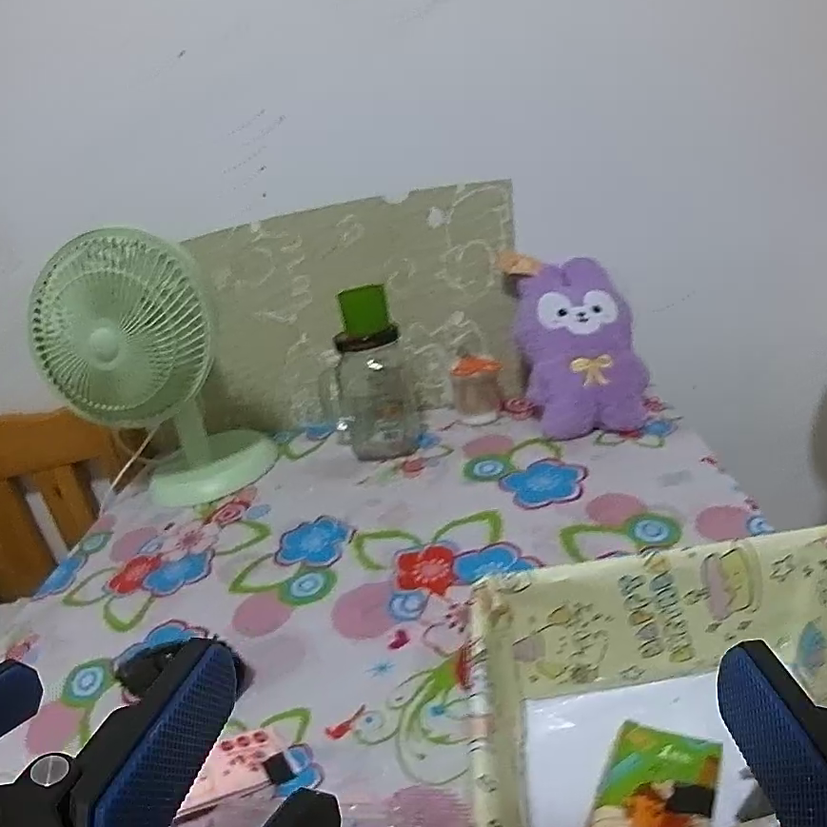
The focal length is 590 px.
(1) If the green packet at [656, 788] slid into the green desk fan at [123, 345], which way would the green desk fan at [123, 345] get knocked from the camera's view, right or left?
Solution: left
(2) Reading the picture upward from its lower edge, which comes last, the green desk fan at [123, 345] or the green packet at [656, 788]?
Solution: the green desk fan
(3) Ignoring the half of the frame that the purple plush bunny at [586, 348] is missing from, which half remains to look at, right or left?
Solution: right
(4) With pixel x increasing to the right, is the pale yellow fabric box at [679, 598]'s x-coordinate minus the image centre's x negative or positive?
Solution: positive
